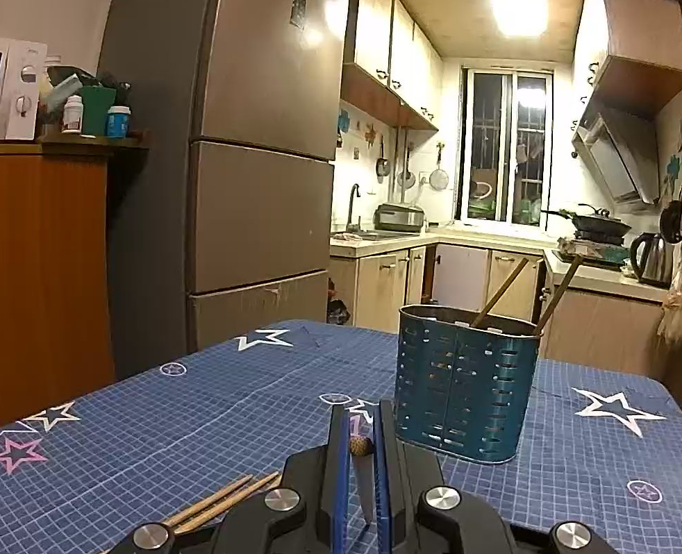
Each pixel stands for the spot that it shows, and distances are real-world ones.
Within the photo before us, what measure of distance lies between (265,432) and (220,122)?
28.49 inches

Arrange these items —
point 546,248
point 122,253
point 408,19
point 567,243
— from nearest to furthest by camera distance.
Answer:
point 122,253, point 567,243, point 408,19, point 546,248

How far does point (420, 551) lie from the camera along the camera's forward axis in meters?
0.07

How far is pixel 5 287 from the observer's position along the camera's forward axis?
0.71 m

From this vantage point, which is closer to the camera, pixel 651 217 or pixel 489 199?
pixel 651 217

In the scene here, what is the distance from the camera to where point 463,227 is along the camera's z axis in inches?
133.19

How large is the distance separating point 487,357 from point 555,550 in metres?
0.34

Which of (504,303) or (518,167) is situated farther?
(518,167)

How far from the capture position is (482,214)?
11.360 feet

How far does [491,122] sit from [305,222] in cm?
271.9

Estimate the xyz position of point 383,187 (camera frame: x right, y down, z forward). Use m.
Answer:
(0.342, -0.730, 3.410)

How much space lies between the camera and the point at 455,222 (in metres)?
3.51

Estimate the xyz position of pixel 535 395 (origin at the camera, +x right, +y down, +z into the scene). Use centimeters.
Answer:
(28.0, 16.8, 55.5)

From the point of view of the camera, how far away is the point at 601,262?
182.6cm

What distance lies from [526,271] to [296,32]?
2.29 m

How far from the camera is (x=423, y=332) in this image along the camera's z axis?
41.8cm

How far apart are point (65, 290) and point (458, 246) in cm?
265.8

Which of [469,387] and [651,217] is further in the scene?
[651,217]

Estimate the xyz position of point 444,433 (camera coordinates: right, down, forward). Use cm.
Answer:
(10.7, 16.2, 41.5)

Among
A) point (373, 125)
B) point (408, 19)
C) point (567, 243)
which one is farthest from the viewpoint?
point (373, 125)

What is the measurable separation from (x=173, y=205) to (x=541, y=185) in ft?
10.26

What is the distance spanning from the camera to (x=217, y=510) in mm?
304

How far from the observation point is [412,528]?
72 mm
